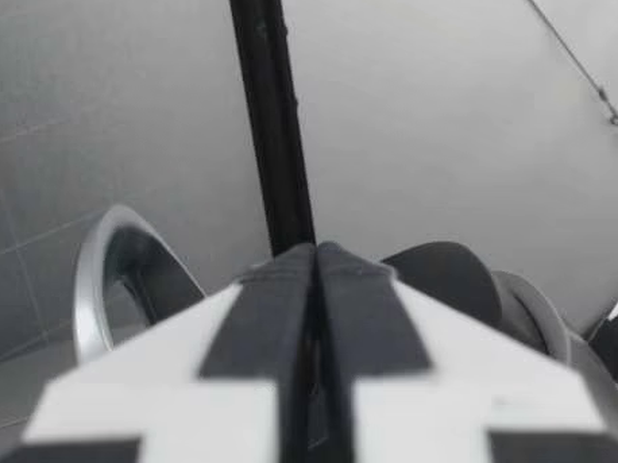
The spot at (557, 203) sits 0.700 metres from the camera.
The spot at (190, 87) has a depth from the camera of 0.444 metres.
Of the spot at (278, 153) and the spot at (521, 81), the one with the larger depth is the spot at (521, 81).
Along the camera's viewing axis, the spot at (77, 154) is 0.396 metres out.
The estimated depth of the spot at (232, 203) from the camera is 0.480 metres.
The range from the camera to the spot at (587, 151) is 0.716 metres.
